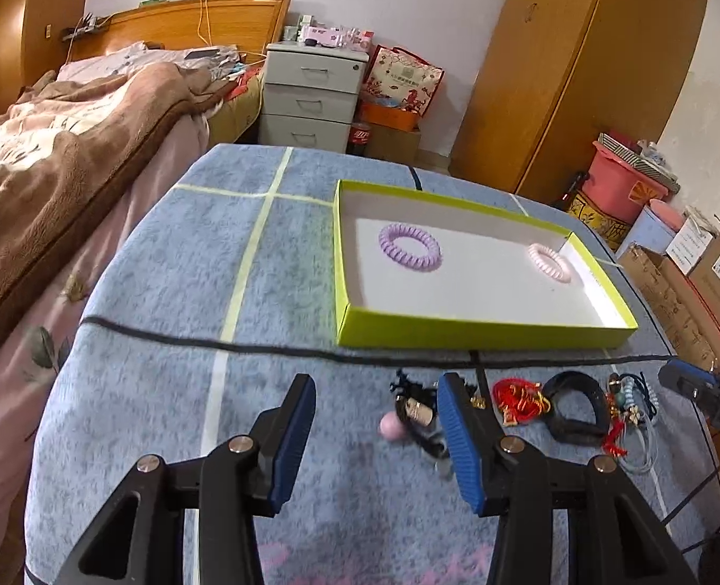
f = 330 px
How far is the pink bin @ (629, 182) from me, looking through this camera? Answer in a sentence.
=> The pink bin @ (629, 182) appears at a camera distance of 76.0 cm.
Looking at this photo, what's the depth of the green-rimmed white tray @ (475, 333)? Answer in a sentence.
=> Along the camera's viewing axis, the green-rimmed white tray @ (475, 333) is 18.9 cm out.
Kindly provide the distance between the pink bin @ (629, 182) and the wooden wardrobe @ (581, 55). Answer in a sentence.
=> The Euclidean distance from the pink bin @ (629, 182) to the wooden wardrobe @ (581, 55) measures 45.4 cm.
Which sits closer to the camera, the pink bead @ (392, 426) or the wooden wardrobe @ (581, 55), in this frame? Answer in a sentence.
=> In the depth comparison of the pink bead @ (392, 426) and the wooden wardrobe @ (581, 55), the closer one is the pink bead.
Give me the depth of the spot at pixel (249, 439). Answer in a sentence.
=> The spot at pixel (249, 439) has a depth from the camera of 7.7 cm.
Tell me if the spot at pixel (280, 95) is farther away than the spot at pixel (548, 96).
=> yes
